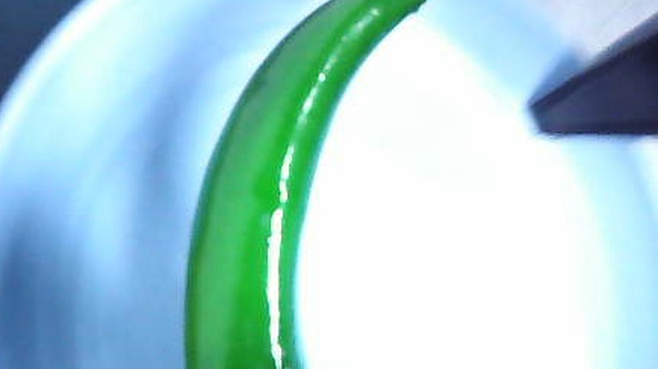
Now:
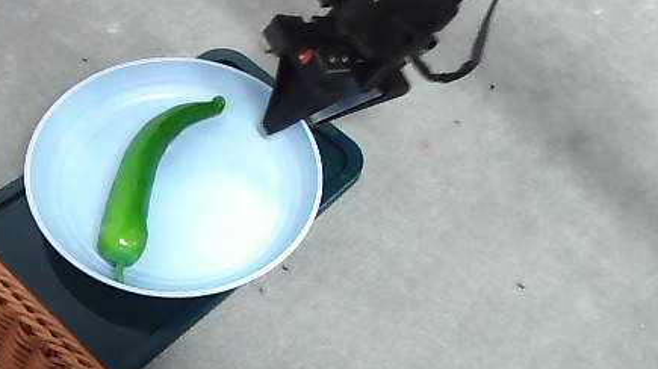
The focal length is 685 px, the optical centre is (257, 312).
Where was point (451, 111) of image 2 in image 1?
out of view
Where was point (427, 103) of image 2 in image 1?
out of view
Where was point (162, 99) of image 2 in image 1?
out of view
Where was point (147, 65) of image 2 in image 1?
out of view
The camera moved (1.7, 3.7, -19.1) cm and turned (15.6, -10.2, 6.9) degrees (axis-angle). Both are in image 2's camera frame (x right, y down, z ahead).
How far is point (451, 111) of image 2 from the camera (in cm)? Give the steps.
Same point in image 1: out of view, so can't triangulate
Depth ≈ 55.9 cm
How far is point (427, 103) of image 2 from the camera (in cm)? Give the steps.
Same point in image 1: out of view, so can't triangulate
Depth ≈ 56.0 cm
